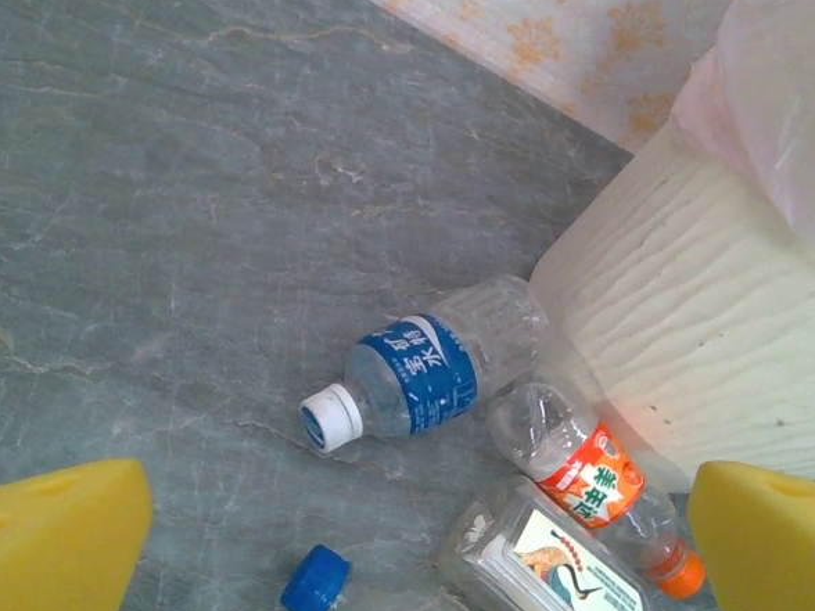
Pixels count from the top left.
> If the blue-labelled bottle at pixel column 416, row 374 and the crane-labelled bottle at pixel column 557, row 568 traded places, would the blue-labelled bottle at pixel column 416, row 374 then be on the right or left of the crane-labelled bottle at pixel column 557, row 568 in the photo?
right
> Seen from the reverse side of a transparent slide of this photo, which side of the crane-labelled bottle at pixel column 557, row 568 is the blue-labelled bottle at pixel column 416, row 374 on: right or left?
right
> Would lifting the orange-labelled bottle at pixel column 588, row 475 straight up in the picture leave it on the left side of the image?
no
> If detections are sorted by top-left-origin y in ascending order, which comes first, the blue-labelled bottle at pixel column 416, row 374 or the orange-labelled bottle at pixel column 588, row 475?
the blue-labelled bottle
